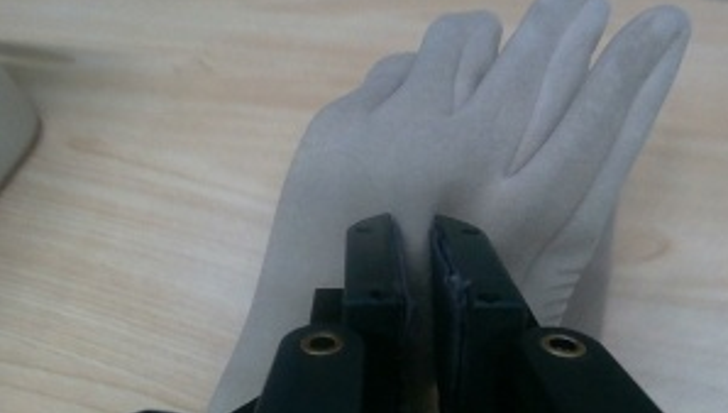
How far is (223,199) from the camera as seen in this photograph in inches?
8.60

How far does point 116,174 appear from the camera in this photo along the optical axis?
23.4 cm

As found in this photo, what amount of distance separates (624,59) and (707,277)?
0.083 metres

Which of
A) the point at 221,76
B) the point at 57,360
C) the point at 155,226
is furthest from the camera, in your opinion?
the point at 221,76

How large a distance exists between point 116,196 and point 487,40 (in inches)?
6.40

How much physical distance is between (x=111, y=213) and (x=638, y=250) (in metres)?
0.204

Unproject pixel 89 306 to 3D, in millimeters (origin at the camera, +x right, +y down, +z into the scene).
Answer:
(-103, 38, 196)

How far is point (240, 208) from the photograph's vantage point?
8.45 inches

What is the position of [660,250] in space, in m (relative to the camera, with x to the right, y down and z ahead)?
(0.101, 0.015, 0.181)

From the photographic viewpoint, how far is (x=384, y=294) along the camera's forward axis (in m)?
0.079

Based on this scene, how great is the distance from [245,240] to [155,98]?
103 millimetres

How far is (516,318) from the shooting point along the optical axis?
0.246ft

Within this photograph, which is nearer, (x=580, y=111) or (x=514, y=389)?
(x=514, y=389)

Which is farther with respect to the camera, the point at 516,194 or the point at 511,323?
the point at 516,194

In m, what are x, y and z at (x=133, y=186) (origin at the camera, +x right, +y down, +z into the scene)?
(-0.100, -0.008, 0.228)

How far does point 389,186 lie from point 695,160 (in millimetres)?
132

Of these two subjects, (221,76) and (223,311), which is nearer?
(223,311)

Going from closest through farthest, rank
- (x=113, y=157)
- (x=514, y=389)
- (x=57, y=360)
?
(x=514, y=389)
(x=57, y=360)
(x=113, y=157)

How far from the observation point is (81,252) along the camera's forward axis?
21.1 centimetres

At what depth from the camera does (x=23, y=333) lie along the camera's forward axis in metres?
0.192

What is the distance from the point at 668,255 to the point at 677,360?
0.037 metres

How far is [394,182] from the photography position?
0.141m

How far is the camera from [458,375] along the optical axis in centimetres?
7.8
